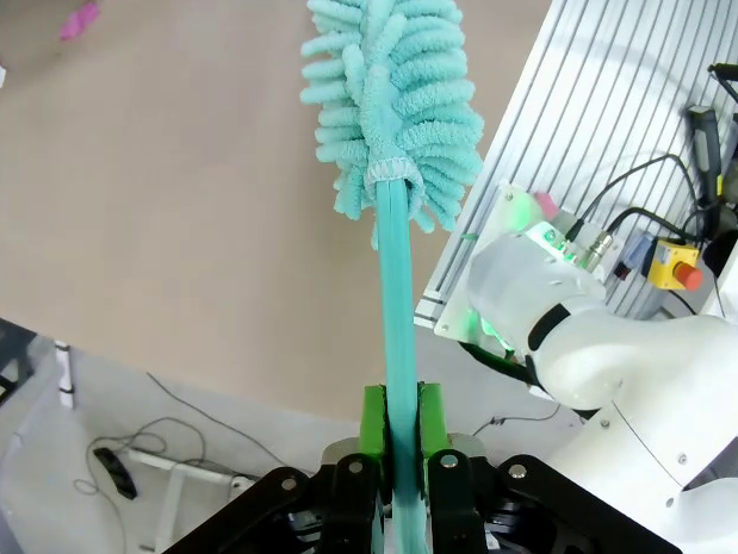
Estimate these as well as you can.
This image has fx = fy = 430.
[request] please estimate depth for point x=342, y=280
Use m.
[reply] 0.429 metres
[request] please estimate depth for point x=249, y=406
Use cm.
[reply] 157.5 centimetres
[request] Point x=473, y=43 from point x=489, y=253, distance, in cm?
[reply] 29.6 centimetres
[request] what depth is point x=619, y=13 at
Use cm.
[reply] 45.9 centimetres
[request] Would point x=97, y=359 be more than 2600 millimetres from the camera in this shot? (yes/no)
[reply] no
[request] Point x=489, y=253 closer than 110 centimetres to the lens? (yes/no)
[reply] yes
